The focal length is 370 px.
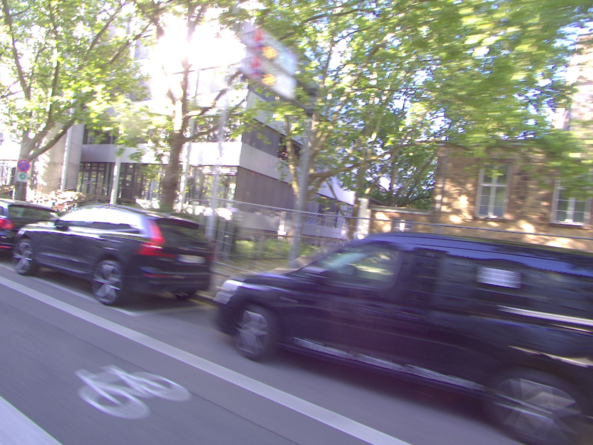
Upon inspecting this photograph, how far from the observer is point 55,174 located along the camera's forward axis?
31.9 m

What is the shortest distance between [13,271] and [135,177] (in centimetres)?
3290

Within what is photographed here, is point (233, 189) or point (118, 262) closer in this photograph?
point (118, 262)

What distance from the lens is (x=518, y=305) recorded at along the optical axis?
136 inches

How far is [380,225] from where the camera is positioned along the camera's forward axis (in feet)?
78.0

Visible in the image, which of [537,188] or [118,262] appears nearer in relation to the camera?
[118,262]

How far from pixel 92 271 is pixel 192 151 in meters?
24.3

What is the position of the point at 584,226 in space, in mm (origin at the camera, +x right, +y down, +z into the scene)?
(14458, 186, 18578)

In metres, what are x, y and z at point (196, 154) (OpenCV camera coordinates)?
(-7.88, -5.15, 28.99)

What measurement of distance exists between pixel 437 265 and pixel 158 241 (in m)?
4.29

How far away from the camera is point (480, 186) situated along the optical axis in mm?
21211

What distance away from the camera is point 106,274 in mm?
5999

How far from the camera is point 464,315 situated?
3621 mm

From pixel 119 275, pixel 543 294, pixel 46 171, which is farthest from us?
pixel 46 171

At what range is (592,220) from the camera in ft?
60.4

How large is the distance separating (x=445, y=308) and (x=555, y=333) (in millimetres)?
937

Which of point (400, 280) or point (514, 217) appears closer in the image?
point (400, 280)

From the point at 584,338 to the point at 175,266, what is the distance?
213 inches

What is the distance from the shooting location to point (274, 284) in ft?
14.3

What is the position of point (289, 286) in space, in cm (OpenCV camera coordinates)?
(-8, 72, 424)

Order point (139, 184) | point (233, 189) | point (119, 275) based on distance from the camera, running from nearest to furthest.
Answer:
point (119, 275) → point (233, 189) → point (139, 184)

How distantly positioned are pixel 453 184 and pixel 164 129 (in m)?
16.4

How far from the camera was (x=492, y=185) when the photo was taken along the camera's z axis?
20.9 meters
